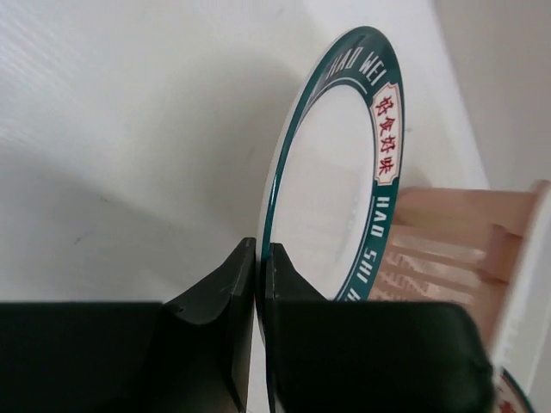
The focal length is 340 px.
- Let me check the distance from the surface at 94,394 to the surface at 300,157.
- 16.6 centimeters
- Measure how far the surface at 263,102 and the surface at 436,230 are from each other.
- 22.0 centimeters
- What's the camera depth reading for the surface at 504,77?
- 47.8 centimeters
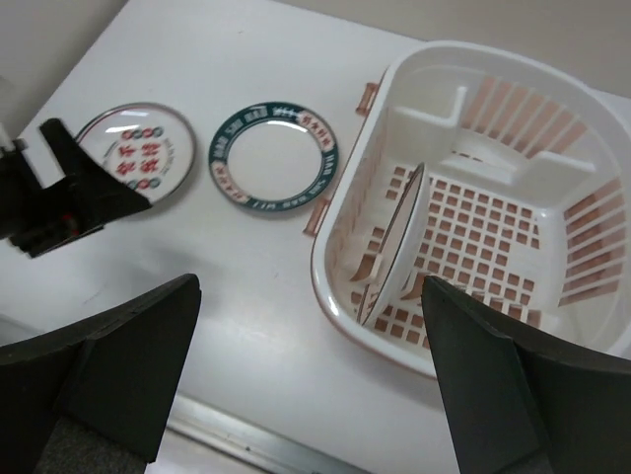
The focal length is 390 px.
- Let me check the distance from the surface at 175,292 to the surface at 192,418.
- 42.1 centimeters
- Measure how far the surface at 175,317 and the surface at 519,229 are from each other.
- 54.8 centimeters
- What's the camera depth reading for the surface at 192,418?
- 47.4 centimeters
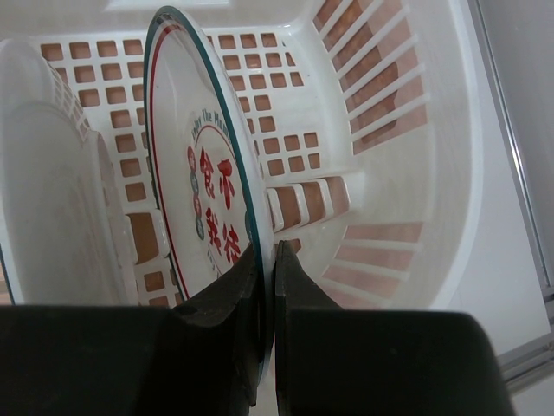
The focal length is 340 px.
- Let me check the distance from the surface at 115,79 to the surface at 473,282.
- 44.1 centimeters
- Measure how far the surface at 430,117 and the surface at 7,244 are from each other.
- 24.7 centimeters
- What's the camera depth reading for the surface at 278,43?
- 35.1 centimeters
